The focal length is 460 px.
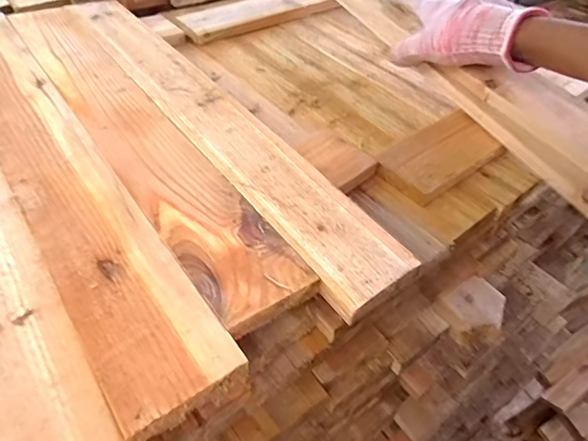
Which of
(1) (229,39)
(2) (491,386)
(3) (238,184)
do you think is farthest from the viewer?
(2) (491,386)

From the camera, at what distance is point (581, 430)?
118.7 centimetres

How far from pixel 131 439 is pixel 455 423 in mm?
699

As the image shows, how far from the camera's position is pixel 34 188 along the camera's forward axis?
318mm

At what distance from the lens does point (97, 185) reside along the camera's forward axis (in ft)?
1.062

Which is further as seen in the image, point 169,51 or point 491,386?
point 491,386

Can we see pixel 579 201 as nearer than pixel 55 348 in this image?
No

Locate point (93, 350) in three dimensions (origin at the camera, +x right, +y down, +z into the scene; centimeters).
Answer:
(-9.8, 6.2, 24.3)

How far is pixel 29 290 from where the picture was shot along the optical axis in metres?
0.263

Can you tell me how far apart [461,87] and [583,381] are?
116.7 centimetres

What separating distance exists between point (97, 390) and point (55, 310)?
0.054 metres

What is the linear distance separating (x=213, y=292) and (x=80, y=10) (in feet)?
1.419

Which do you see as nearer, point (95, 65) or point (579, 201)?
point (579, 201)

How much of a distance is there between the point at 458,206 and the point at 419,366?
0.178 meters

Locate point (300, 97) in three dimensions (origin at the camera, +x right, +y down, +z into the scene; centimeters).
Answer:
(0.7, -13.3, 48.2)

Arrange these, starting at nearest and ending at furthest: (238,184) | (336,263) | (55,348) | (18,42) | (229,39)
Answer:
1. (55,348)
2. (336,263)
3. (238,184)
4. (18,42)
5. (229,39)

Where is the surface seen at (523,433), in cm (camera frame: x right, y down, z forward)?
(58.4, 52.9, 123.0)

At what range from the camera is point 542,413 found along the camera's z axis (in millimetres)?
1218

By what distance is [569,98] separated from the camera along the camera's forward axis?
0.406 meters

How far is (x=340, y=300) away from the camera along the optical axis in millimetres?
276

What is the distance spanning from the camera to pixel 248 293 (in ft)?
0.891

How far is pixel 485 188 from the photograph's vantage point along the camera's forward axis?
398mm
